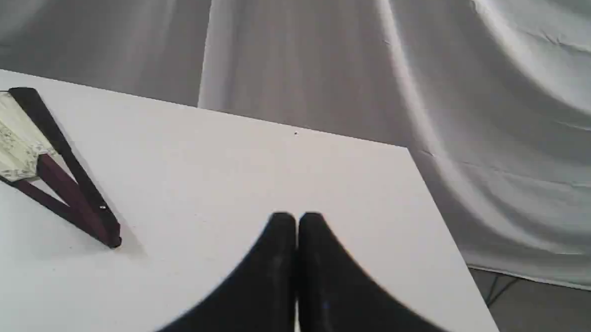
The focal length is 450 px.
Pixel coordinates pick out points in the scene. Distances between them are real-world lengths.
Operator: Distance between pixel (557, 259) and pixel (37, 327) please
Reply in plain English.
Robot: The actual distance between pixel (557, 259) and pixel (37, 327) is close to 1.792 m.
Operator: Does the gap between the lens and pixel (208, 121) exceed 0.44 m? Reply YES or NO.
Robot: YES.
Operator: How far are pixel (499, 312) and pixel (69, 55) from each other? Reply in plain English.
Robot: The direct distance between pixel (499, 312) and pixel (69, 55) works out to 1.600 m.
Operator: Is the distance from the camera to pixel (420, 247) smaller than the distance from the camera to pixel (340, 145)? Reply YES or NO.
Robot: YES.
